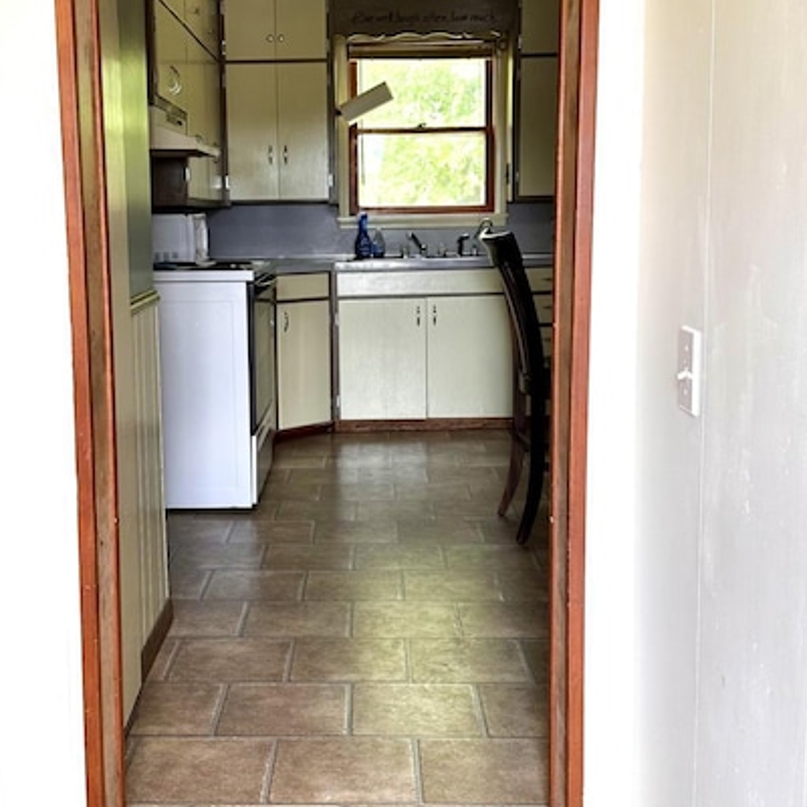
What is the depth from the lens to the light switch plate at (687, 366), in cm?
150.4
